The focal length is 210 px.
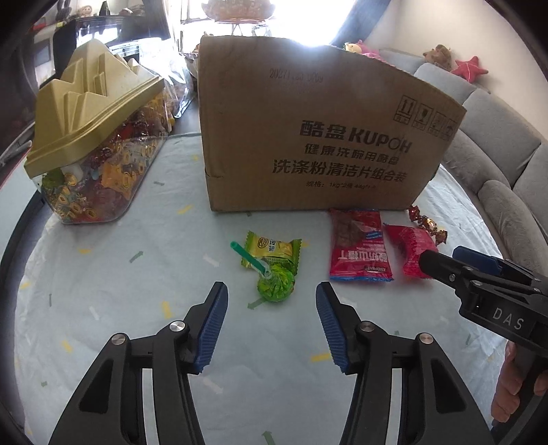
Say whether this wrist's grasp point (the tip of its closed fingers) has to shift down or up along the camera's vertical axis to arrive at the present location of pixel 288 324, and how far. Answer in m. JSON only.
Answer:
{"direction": "down", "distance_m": 0.029}

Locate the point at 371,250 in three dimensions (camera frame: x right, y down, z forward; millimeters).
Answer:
(84, 15, 163)

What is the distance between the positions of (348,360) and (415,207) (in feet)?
0.711

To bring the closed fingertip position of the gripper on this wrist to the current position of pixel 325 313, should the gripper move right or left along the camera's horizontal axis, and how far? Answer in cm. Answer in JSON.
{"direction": "right", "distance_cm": 2.8}

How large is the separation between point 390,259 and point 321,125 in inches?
5.37

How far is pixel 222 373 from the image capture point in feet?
0.363

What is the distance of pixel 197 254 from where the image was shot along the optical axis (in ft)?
0.535

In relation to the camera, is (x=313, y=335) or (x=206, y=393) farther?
(x=313, y=335)

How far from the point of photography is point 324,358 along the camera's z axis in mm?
122

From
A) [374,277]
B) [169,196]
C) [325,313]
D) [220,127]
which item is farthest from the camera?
[169,196]

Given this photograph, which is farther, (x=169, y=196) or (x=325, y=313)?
(x=169, y=196)

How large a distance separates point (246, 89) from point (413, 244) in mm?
179

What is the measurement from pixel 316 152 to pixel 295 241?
7.2cm

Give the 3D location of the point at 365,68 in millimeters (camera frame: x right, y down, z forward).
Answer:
(59, -103, 91)

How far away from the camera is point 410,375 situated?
5.4 cm

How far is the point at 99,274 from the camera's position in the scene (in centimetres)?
13.7

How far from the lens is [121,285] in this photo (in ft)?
0.448

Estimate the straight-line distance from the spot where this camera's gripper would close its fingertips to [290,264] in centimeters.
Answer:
3.0

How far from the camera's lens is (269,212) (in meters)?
0.198

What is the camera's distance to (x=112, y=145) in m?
0.147

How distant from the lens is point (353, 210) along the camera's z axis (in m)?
0.202

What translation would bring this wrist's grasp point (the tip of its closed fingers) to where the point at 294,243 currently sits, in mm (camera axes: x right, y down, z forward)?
(18, -27, 36)

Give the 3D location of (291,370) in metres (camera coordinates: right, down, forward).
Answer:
(0.013, 0.090, 0.116)

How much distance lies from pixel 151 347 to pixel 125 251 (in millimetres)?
126

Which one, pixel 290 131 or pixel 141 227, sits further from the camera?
pixel 141 227

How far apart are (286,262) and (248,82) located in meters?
0.124

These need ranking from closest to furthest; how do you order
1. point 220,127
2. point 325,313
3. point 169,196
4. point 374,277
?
1. point 325,313
2. point 220,127
3. point 374,277
4. point 169,196
